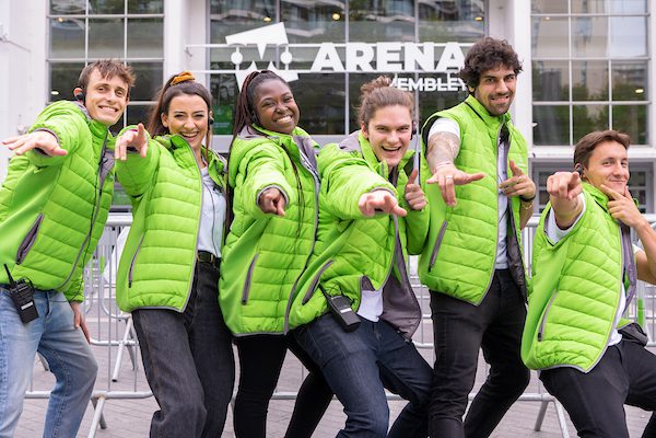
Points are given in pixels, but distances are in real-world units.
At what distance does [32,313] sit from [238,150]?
1230 millimetres

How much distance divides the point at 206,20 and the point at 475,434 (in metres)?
16.6

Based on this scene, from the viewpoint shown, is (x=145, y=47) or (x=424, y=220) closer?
(x=424, y=220)

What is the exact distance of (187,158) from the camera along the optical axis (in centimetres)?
362

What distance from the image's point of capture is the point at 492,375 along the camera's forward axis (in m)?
4.06

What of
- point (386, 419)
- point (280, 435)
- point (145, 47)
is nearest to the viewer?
point (386, 419)

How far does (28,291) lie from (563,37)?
57.1ft

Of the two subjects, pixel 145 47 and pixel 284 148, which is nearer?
pixel 284 148

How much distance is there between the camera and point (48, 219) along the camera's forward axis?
3.40 m

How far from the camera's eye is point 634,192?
1881 centimetres

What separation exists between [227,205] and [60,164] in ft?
2.63

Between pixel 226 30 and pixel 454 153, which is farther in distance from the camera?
pixel 226 30

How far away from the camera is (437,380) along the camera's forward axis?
3.65 metres

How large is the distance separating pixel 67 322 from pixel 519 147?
2542mm

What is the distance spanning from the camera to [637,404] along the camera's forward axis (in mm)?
3631

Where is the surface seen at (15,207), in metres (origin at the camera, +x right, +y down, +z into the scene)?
(-1.45, -0.05, 3.41)

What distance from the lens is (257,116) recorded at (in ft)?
12.1

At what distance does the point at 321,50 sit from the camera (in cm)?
1833

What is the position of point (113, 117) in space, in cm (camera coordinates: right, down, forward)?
(-108, -51, 368)

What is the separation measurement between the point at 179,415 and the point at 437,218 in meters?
1.56

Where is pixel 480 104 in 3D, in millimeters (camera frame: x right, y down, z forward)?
(805, -603, 3885)

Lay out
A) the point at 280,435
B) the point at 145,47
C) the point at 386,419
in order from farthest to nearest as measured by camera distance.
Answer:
the point at 145,47, the point at 280,435, the point at 386,419

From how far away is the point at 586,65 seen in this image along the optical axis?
60.2 ft
